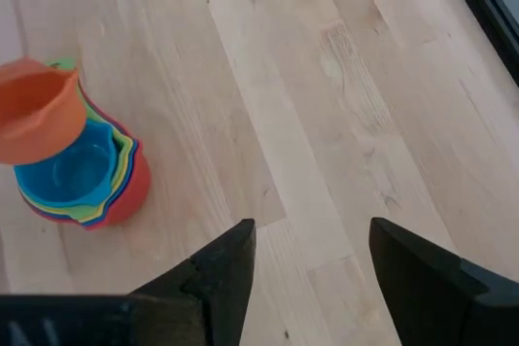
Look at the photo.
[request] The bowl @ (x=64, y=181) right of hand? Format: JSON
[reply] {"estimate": false}
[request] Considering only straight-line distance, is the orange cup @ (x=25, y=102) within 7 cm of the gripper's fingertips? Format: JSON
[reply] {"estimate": false}
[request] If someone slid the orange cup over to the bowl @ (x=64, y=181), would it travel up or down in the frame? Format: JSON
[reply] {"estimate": "down"}
